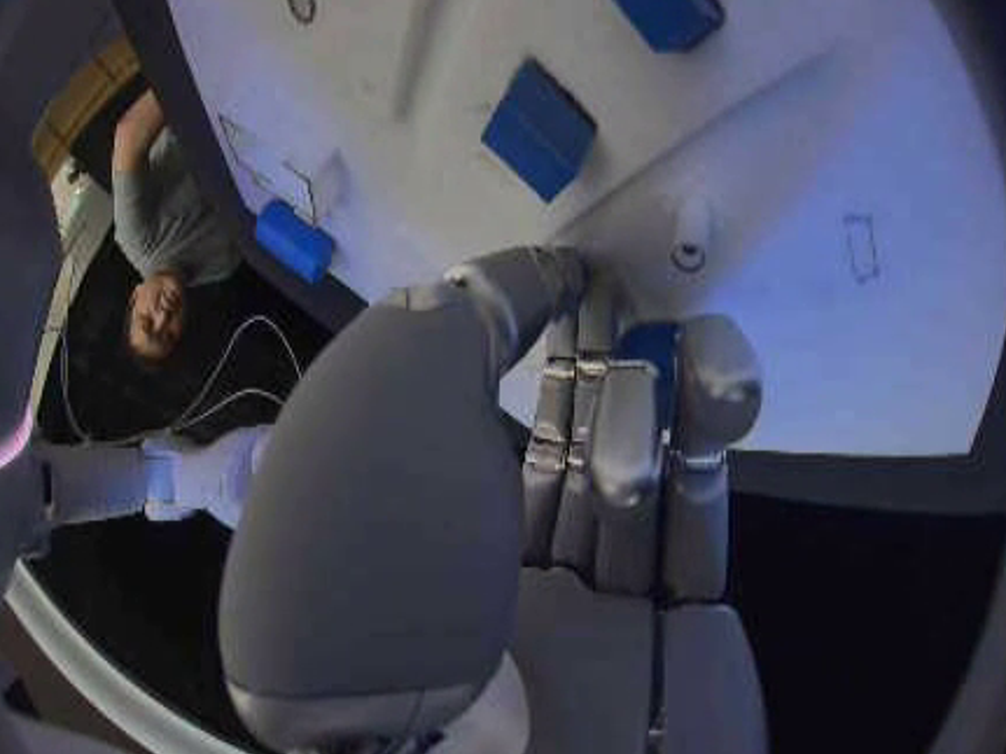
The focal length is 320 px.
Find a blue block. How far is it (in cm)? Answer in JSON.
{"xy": [538, 124], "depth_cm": 5.8}
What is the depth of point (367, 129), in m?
0.107
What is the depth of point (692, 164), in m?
0.063
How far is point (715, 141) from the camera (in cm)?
5.5
